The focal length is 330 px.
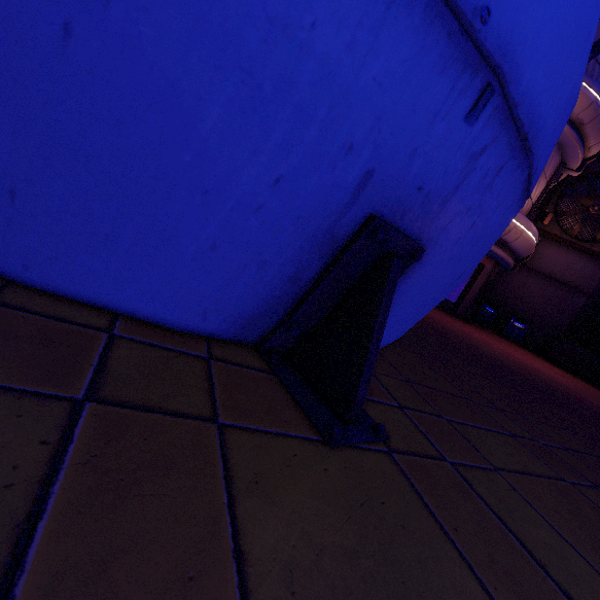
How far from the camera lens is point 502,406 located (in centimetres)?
358

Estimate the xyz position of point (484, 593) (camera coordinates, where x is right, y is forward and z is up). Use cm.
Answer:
(60, 110, -95)

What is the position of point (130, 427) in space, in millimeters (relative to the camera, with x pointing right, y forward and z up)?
(-524, 1021, -392)

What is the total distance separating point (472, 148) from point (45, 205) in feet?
6.12

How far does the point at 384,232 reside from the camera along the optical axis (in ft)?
5.04

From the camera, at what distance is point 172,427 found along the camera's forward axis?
1.10m

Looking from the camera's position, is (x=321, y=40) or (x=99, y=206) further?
(x=99, y=206)

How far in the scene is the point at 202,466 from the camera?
1.02 meters

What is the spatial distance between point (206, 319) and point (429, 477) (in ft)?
4.34

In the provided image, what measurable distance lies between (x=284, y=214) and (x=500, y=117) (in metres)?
1.17

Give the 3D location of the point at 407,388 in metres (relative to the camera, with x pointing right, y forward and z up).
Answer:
(0.84, 2.61, -0.69)

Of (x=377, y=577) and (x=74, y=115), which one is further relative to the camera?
(x=74, y=115)

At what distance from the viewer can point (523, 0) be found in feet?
4.38

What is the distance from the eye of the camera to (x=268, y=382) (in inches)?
65.8

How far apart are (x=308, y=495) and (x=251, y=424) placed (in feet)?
1.10

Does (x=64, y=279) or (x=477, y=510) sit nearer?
(x=64, y=279)

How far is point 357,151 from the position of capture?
1330 mm

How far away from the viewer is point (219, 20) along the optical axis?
99 cm

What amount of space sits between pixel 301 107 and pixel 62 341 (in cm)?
123

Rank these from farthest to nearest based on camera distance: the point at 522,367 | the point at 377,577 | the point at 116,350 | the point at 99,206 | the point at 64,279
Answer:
the point at 522,367 > the point at 64,279 > the point at 116,350 > the point at 99,206 > the point at 377,577

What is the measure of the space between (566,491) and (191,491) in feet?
8.38

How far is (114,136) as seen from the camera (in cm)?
110

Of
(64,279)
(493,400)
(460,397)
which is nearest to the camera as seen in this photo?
(64,279)
